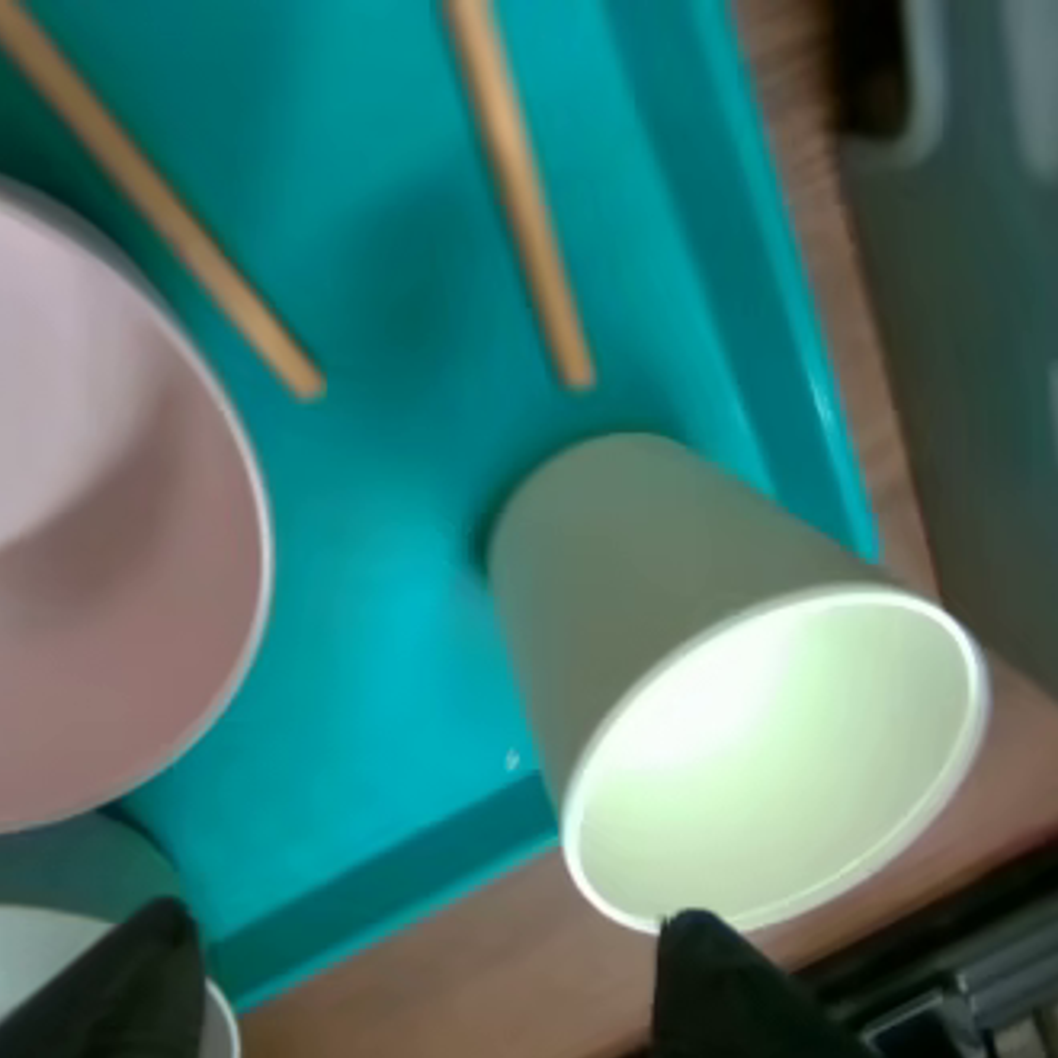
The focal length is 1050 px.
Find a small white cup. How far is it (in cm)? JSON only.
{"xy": [703, 597], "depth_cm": 16.3}
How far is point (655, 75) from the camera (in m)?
0.187
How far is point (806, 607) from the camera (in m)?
0.157
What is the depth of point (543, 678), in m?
0.189
